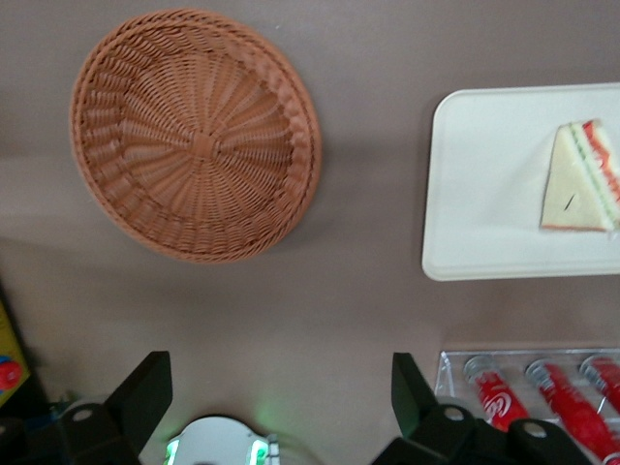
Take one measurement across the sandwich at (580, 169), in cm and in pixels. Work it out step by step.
Actual span ≈ 13.7 cm
Edge pixels: (580, 122), (580, 230)
Span in the image = 230 − 122 = 108 px
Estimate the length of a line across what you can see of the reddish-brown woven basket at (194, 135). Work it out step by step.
Actual span ≈ 28.8 cm
Edge pixels: (71, 136), (321, 136)
Span in the image = 321 − 71 = 250 px
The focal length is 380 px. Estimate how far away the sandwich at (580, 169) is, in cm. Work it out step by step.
Depth = focal length × actual span / span in the image = 380 × 13.7 / 108 = 48.2 cm
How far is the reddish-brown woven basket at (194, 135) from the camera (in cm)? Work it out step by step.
Depth = focal length × actual span / span in the image = 380 × 28.8 / 250 = 43.8 cm
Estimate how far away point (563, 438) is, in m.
0.093
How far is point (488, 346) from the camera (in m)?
0.623
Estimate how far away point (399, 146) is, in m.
0.490
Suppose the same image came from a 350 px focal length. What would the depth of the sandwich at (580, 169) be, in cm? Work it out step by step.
Depth = focal length × actual span / span in the image = 350 × 13.7 / 108 = 44.4 cm
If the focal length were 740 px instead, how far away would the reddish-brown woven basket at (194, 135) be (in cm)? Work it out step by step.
Depth = focal length × actual span / span in the image = 740 × 28.8 / 250 = 85.2 cm
